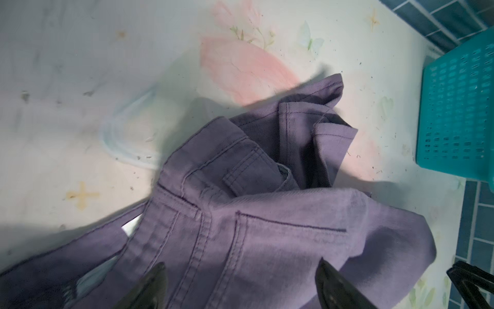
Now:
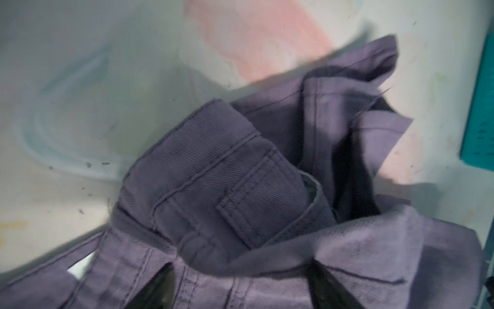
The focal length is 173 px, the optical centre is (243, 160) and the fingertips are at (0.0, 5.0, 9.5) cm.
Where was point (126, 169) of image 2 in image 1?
[163, 160]
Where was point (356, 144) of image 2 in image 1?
[315, 145]
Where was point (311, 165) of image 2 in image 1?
[286, 160]
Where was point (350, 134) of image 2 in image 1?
[312, 139]
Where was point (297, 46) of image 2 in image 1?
[274, 82]
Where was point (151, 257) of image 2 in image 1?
[177, 220]
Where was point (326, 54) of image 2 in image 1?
[295, 86]
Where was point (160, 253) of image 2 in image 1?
[183, 217]
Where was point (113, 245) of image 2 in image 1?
[153, 211]
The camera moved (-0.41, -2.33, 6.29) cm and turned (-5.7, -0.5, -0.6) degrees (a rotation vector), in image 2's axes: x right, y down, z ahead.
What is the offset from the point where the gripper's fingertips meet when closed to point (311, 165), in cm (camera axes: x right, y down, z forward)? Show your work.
Same point in image 1: (286, 160)
Lens distortion: small
Corrected for the turn = (286, 160) rotated by (5.7, 0.5, 0.6) degrees = (288, 143)
Disparity in x = 288 - 311 = -23 px
Pixels from centre = 288 - 243 = 45 px
Depth = (focal length * move right - pixels from centre * move ahead) / disparity = (173 * (-0.41) - 45 * 6.29) / (-23) = (-70.93 - 283.05) / (-23) = -353.98 / (-23) = 15.4 cm
Right of the camera = (x - centre x) * depth / focal length = (311 - 243) * 15.4 / 173 = 6.1 cm
Down from the camera = (y - centre y) * depth / focal length = (165 - 160) * 15.4 / 173 = 0.4 cm
Offset = (right, down, depth) - fingertips = (6.1, 0.4, 15.4) - (0.0, 5.0, 9.5) = (6.1, -4.6, 5.9) cm
Between the fingers? no
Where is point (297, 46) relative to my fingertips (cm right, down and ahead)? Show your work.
Same point in image 1: (274, 82)
Lens distortion: small
Corrected for the turn = (274, 82) rotated by (5.7, 0.5, 0.6) degrees = (278, 60)
Disparity in x = 278 - 297 = -19 px
Pixels from centre = 278 - 243 = 35 px
Depth = (focal length * move right - pixels from centre * move ahead) / disparity = (173 * (-0.41) - 35 * 6.29) / (-19) = (-70.93 - 220.15) / (-19) = -291.08 / (-19) = 15.3 cm
Right of the camera ~ 4.8 cm
Down from the camera ~ -9.5 cm
Offset = (right, down, depth) - fingertips = (4.8, -9.5, 15.3) - (0.0, 5.0, 9.5) = (4.8, -14.5, 5.8) cm
Between the fingers? no
